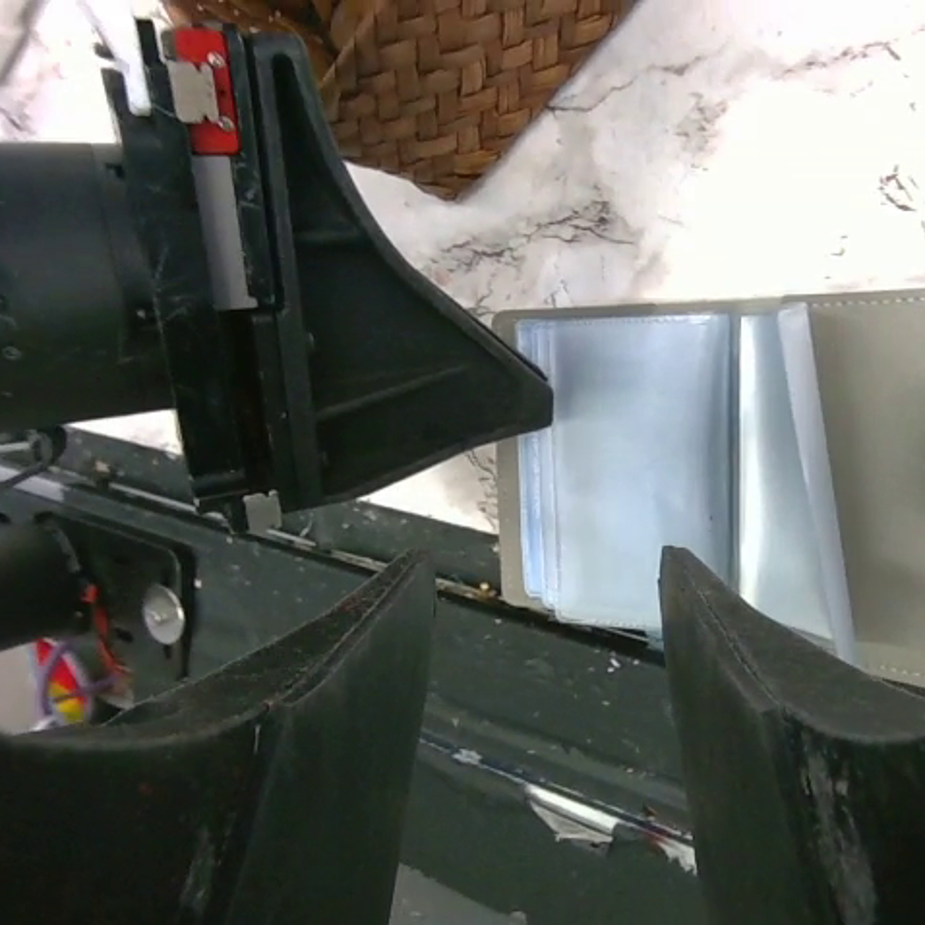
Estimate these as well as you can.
Prompt: Along the horizontal axis, is the gripper to the left of the woven tray at (x=430, y=82)?
Response: No

Prompt: Say the robot moves its gripper 6.2 cm forward in the direction it's pointing. Would the fingertips end up past where they'd be level with the woven tray at (x=430, y=82)?
Response: No

